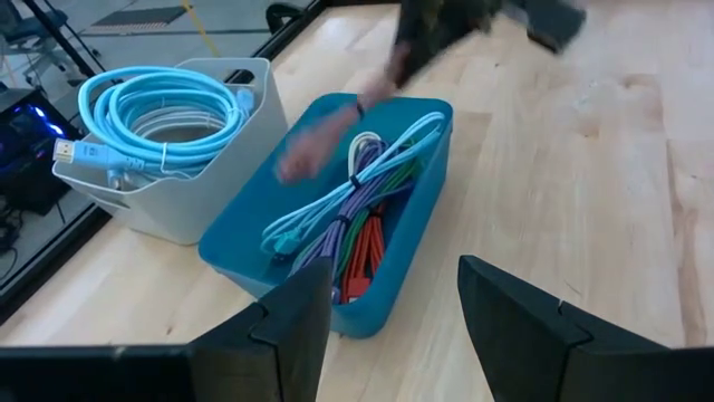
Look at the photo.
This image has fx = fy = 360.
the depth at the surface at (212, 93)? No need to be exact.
37 cm
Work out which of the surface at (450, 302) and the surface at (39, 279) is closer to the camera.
the surface at (450, 302)
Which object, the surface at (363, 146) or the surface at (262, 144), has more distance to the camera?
the surface at (262, 144)
